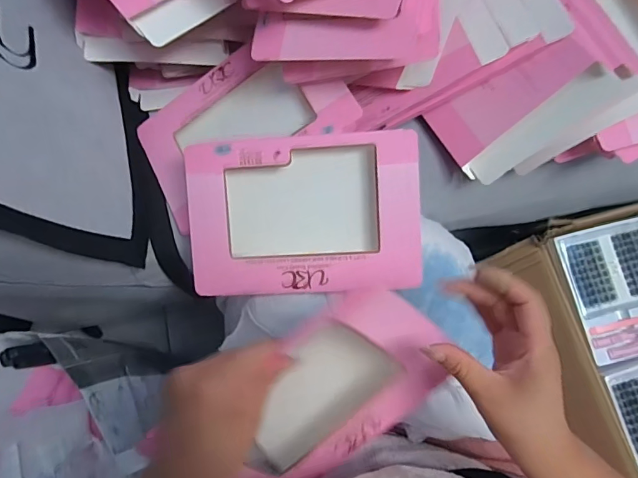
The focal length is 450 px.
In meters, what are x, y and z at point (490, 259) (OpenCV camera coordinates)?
(0.251, 0.030, 0.665)

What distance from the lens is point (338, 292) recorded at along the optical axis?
0.47 metres

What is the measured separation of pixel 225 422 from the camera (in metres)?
0.29

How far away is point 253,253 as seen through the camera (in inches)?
18.64

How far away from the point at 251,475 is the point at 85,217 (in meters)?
0.29

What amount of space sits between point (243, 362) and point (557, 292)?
477mm

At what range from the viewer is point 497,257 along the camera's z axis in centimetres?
66.0

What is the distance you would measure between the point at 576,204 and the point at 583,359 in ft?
0.66

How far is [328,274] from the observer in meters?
0.47

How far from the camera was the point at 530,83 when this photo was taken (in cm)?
47.8

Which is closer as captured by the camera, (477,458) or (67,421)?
(477,458)

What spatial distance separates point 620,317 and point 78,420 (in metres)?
0.79

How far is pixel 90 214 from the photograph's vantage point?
442mm

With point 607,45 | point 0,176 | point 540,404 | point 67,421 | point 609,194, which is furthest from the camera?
point 67,421

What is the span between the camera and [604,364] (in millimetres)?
583

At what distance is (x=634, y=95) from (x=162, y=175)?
0.52m

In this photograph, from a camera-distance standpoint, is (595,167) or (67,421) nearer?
(595,167)

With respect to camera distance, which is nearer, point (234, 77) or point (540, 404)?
point (540, 404)

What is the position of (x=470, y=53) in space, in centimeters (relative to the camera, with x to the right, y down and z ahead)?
(15.4, -18.9, 46.3)

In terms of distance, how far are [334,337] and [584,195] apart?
1.373ft

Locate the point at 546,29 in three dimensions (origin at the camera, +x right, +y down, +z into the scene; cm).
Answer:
(23.0, -21.2, 45.8)

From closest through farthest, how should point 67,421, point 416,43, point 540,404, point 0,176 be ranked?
point 540,404 → point 0,176 → point 416,43 → point 67,421

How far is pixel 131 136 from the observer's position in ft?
1.73
